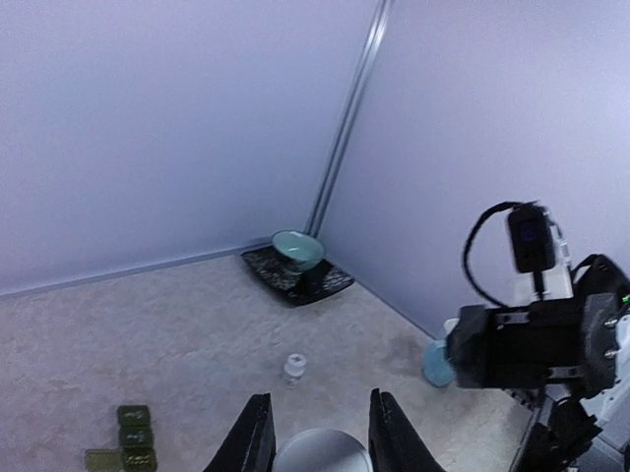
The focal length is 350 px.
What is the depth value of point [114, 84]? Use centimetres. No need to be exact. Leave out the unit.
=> 44
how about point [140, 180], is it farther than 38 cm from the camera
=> yes
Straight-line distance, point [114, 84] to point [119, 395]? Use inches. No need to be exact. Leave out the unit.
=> 18
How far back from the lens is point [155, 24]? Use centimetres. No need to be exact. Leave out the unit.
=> 44
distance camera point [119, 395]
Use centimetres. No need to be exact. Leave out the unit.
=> 38
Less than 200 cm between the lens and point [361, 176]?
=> yes
